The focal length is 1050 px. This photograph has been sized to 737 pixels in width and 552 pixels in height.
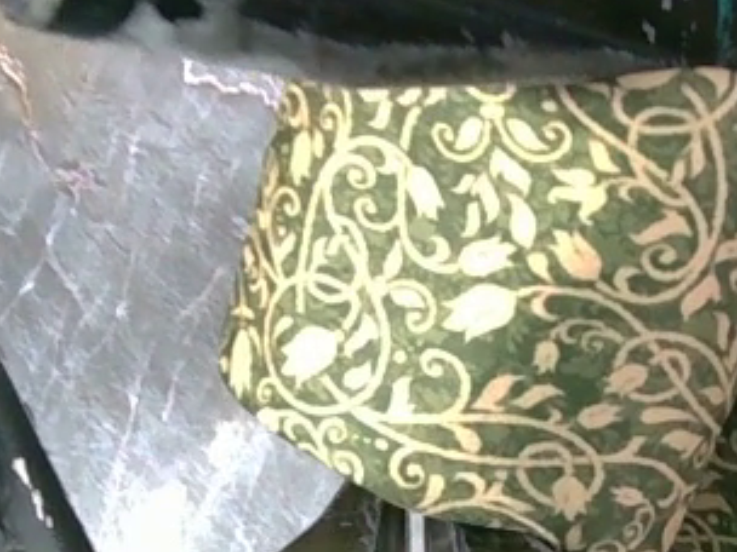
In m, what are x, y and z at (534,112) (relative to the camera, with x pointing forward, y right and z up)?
(0.096, 0.015, 0.015)

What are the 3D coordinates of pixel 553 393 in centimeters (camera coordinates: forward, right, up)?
(9.8, 1.8, -1.1)

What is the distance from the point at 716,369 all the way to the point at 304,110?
0.05 meters

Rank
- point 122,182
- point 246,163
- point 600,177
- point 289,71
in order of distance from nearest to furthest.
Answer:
point 289,71, point 600,177, point 246,163, point 122,182

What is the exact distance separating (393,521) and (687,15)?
0.191ft

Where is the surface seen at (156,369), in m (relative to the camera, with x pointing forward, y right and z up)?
(0.202, -0.040, -0.018)

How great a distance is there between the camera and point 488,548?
9.8 cm

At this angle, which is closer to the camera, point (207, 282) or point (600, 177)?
point (600, 177)

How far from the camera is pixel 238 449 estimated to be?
0.611ft

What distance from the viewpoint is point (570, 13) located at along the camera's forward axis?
0.09m

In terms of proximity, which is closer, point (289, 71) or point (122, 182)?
point (289, 71)

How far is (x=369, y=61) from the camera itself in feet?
0.23

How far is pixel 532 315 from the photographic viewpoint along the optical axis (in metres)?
0.10

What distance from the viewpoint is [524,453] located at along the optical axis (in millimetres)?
99

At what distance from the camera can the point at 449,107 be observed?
101mm

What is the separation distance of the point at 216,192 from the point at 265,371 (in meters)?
0.09

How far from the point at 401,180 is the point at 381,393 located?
0.02 meters

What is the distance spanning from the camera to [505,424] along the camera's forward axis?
0.10m

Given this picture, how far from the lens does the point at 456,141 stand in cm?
10.0

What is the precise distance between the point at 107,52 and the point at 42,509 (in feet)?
0.31

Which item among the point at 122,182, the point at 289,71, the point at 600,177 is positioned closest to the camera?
the point at 289,71

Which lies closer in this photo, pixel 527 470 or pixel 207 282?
pixel 527 470

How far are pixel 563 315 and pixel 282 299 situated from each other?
0.106ft
